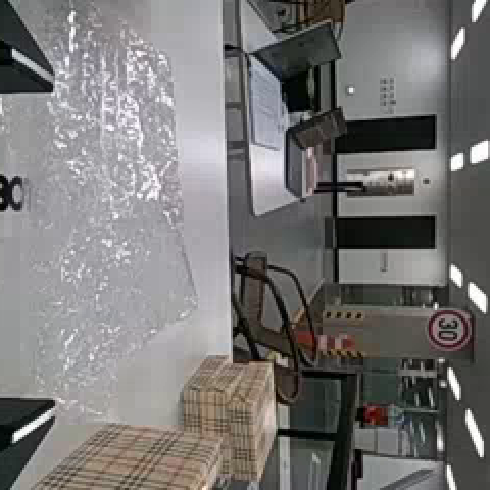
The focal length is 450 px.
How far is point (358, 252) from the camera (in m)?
9.446
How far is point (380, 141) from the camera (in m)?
9.056
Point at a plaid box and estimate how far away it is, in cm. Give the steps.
Position in the image: (131, 458)
Edges: (68, 457), (219, 457)
Size in the image = 219 − 68 = 151 px
Physical size ≈ 11.3 cm
Distance from the camera = focal length × physical size / size in the image = 450 × 11.3 / 151 = 33.7 cm
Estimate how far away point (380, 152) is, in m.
9.088
